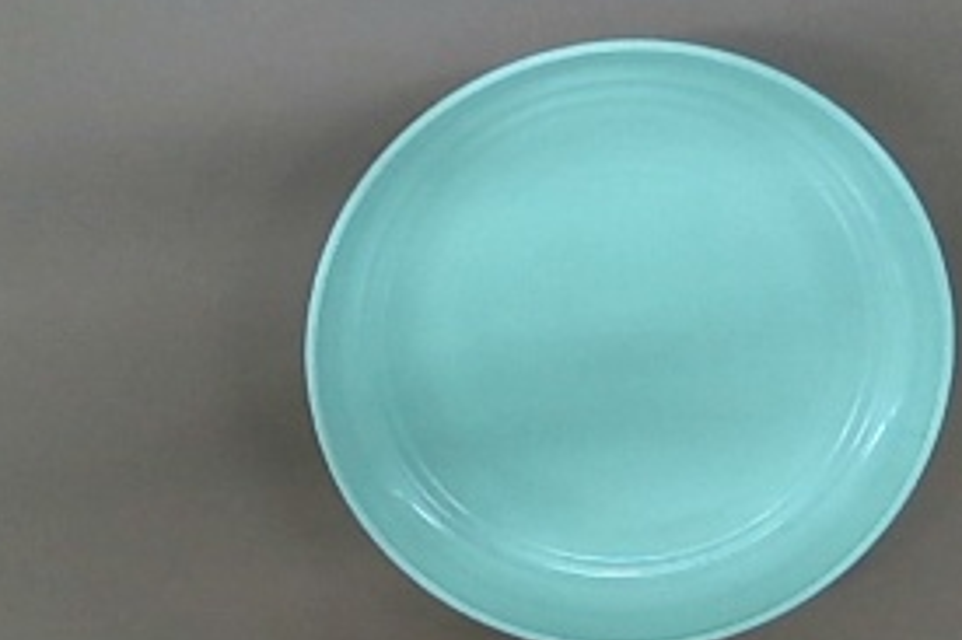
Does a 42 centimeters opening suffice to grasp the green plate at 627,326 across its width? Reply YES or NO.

YES

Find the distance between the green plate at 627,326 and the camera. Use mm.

Roughly 432 millimeters.

